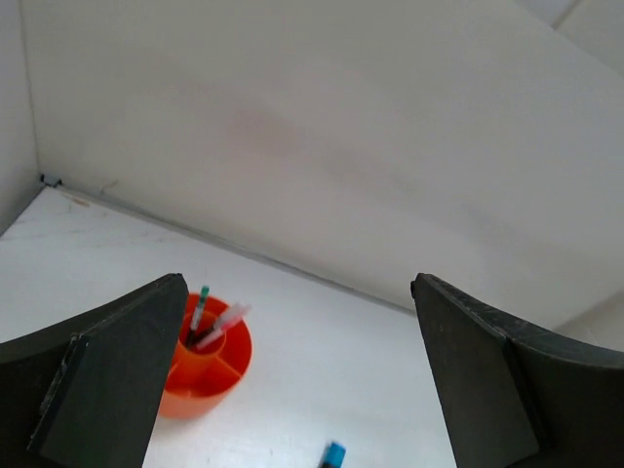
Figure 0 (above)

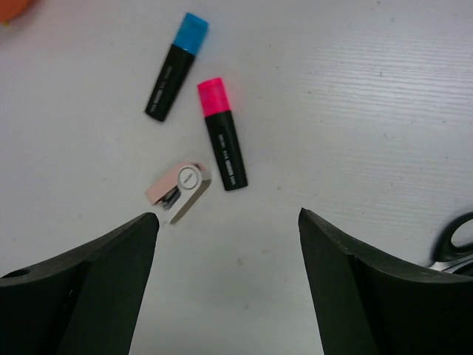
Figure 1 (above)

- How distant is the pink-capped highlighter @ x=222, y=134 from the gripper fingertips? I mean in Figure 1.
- 137 millimetres.
